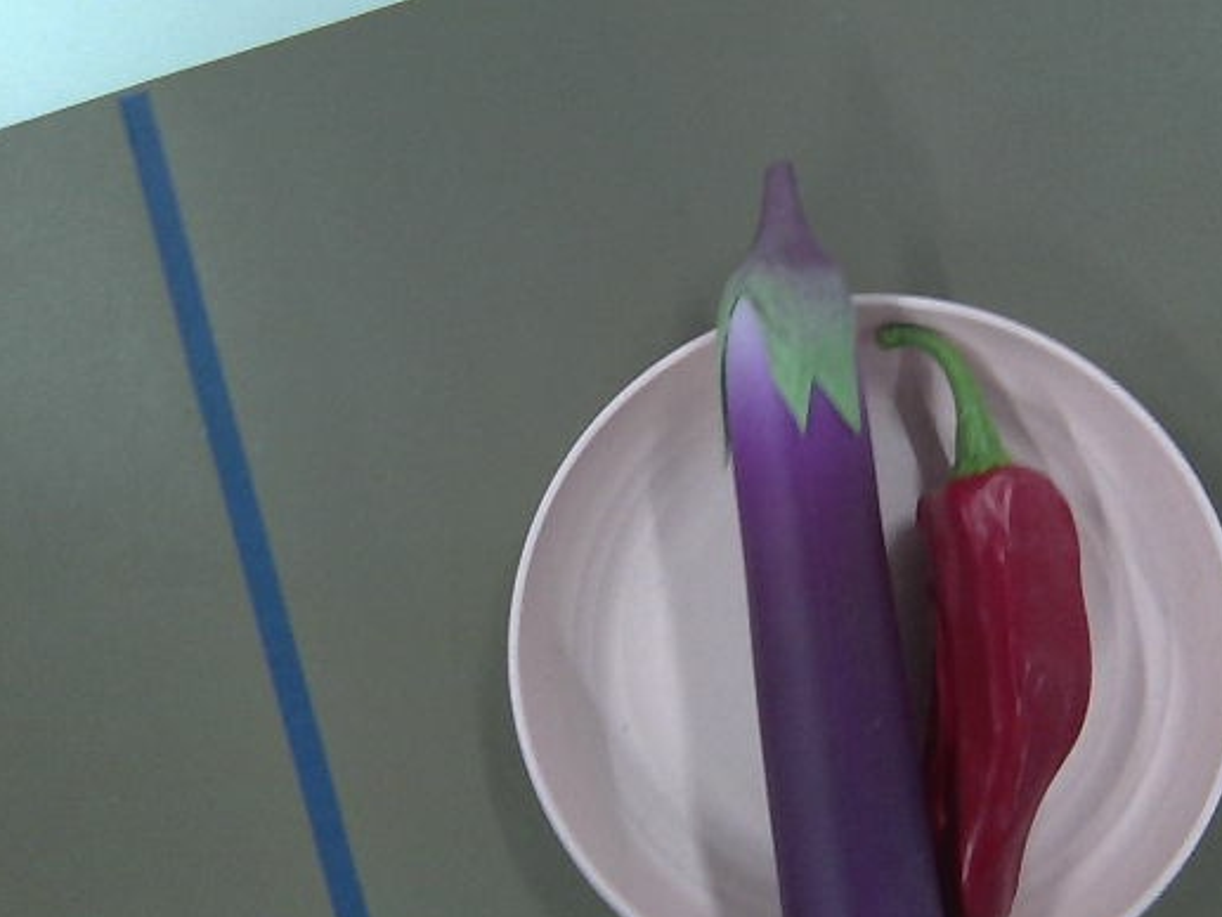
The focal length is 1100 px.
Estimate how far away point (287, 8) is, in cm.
35.1
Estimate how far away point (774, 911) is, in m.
0.312
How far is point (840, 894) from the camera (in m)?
0.268
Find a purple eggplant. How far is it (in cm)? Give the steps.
Position in the image: (859, 892)
Opposite edges: (753, 642), (893, 623)
Size in the image = sqrt((893 - 753)**2 + (642 - 623)**2) = 141 px
Physical size ~ 3.7 cm
Depth = focal length * physical size / size in the image = 1100 * 3.7 / 141 = 28.9 cm
